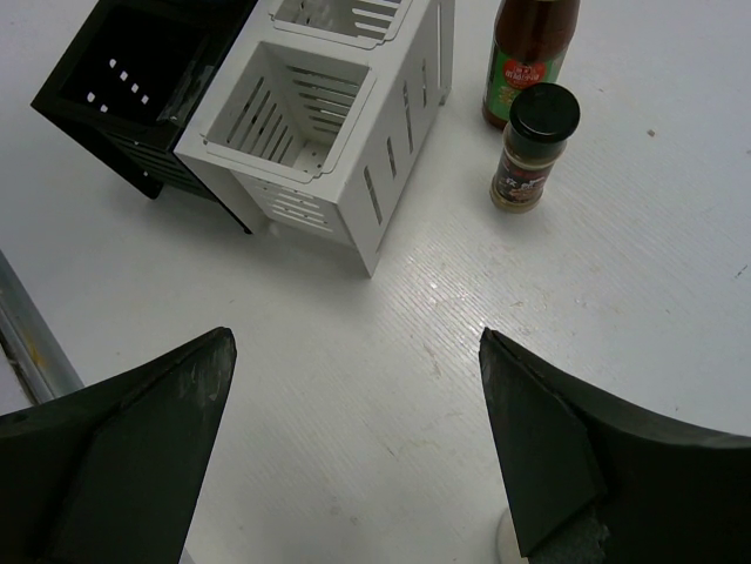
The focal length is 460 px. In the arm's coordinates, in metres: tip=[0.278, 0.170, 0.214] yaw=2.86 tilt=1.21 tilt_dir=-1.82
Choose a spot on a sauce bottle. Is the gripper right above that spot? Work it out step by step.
Sauce bottle: at (535, 29)
Spot straight below the gripper: (396, 397)
Offset right in the image ~ 0.098 m
Offset up in the image ~ 0.214 m
Image right, in the arm's axes = (cos(yaw), sin(yaw)) = (cos(2.86), sin(2.86)) = (-0.961, 0.278)
Image up, in the arm's axes = (-sin(yaw), cos(yaw)) = (-0.278, -0.961)
Move = offset right * image right + offset up * image up = 0.098 * (-0.961, 0.278) + 0.214 * (-0.278, -0.961) = (-0.154, -0.178) m
Target = tip + move = (0.278, 0.170) + (-0.154, -0.178) = (0.124, -0.008) m
Length of the move = sqrt((-0.154)**2 + (-0.178)**2) = 0.235 m
Lined up (within 0.02 m)? 0.235 >= 0.02, so no
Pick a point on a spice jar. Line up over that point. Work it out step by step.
Spice jar: at (543, 116)
Spot straight below the gripper: (396, 397)
Offset right in the image ~ 0.096 m
Offset up in the image ~ 0.150 m
Image right, in the arm's axes = (cos(yaw), sin(yaw)) = (cos(2.86), sin(2.86)) = (-0.961, 0.278)
Image up, in the arm's axes = (-sin(yaw), cos(yaw)) = (-0.278, -0.961)
Move = offset right * image right + offset up * image up = 0.096 * (-0.961, 0.278) + 0.150 * (-0.278, -0.961) = (-0.134, -0.117) m
Target = tip + move = (0.278, 0.170) + (-0.134, -0.117) = (0.144, 0.053) m
Length of the move = sqrt((-0.134)**2 + (-0.117)**2) = 0.178 m
Lined up before moving (within 0.02 m)? 0.178 >= 0.02, so no
